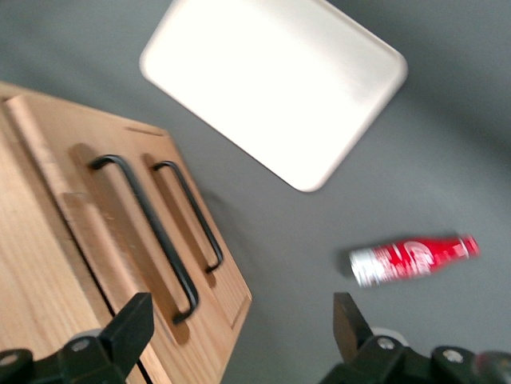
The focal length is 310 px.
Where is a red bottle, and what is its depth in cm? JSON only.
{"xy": [411, 258], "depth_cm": 48.3}
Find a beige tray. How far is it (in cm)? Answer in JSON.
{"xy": [271, 80], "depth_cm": 51.1}
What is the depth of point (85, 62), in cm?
55.3
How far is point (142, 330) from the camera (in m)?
0.129
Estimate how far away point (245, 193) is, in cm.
53.5
